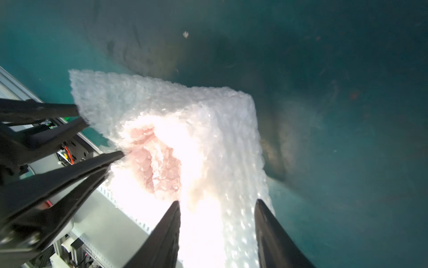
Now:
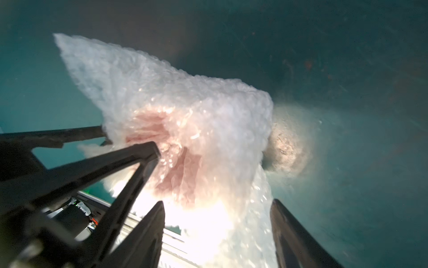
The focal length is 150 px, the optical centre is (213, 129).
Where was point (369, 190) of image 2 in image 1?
[344, 222]
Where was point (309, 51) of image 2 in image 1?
[363, 84]
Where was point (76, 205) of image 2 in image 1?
[50, 127]
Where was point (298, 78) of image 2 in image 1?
[339, 105]
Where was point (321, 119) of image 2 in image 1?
[338, 150]
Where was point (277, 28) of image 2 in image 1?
[346, 46]
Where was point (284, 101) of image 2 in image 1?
[315, 119]
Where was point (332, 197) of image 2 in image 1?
[311, 216]
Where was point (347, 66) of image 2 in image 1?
[388, 115]
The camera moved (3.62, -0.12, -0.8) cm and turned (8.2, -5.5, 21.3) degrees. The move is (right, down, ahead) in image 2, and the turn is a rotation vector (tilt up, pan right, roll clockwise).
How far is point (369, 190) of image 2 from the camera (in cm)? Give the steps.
In image 1: (344, 222)
Lens distortion: small, but non-square pixels can throw off triangulation
Depth by eye: about 14.7 cm
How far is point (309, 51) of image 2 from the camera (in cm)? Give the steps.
In image 1: (363, 84)
Lens distortion: small, but non-square pixels can throw off triangulation
Depth by eye: about 12.6 cm
